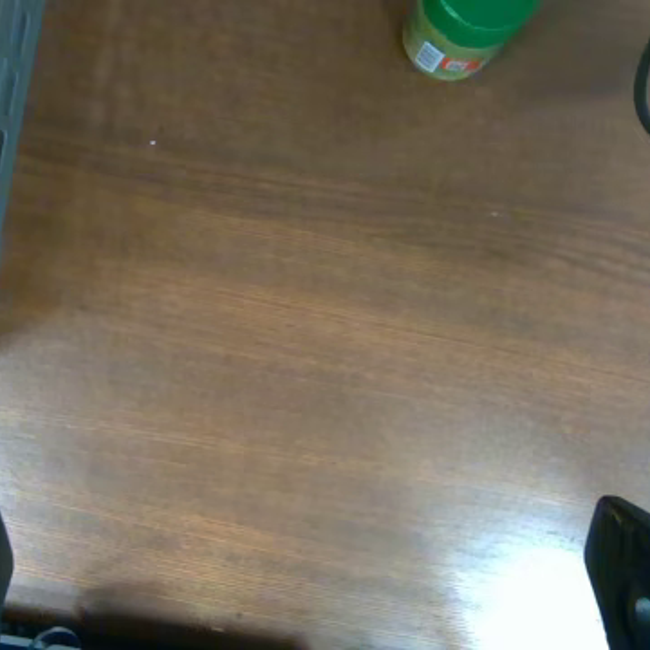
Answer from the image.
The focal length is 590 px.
Along the direction of approach, how far does the green jar at 464,35 lie ahead of the tips? Answer in cm. -> 31.7 cm
Relative to the TCP, is the green jar at 464,35 off to the right? (yes/no) -> yes
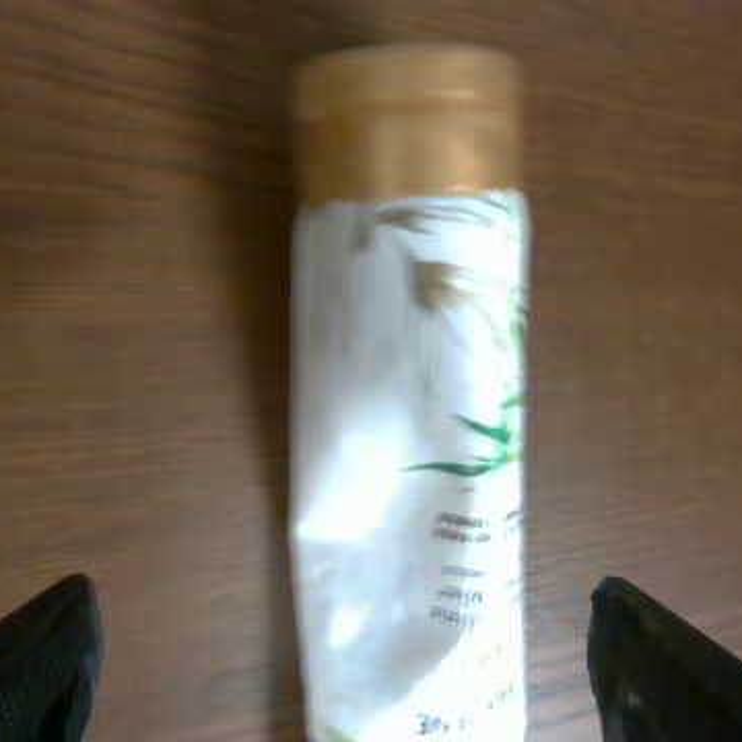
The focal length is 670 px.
Along the direction of approach, how far does the tan cap at 409,128 lie ahead of the tips? Answer in cm. -> 7.3 cm
Relative to the TCP, is the tan cap at 409,128 off to the right? (yes/no) -> yes
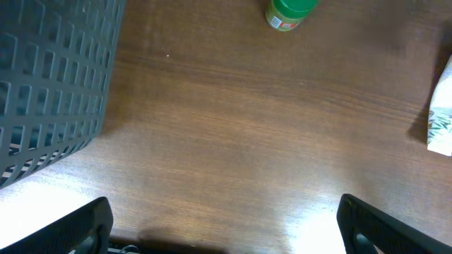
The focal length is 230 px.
Along the direction of approach, how far does the jar at 289,13 lie ahead of the tips? Answer in cm. -> 31.7 cm
Relative to the TCP, is the jar at 289,13 off to the right? (yes/no) -> yes
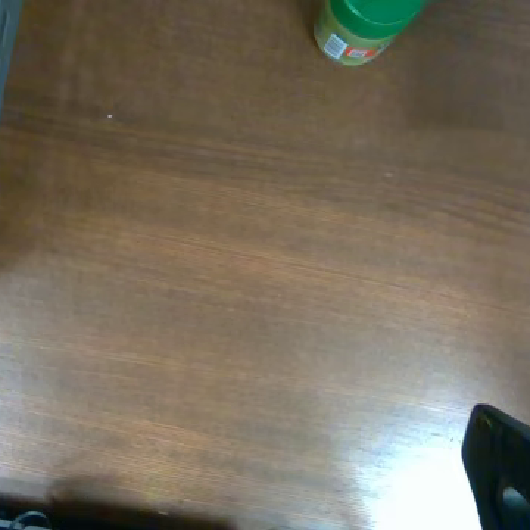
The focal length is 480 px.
Along the direction of approach, how far does the jar at 364,27 lie ahead of the tips? Answer in cm. -> 31.7 cm
Relative to the TCP, is the jar at 364,27 off to the right? (yes/no) -> yes
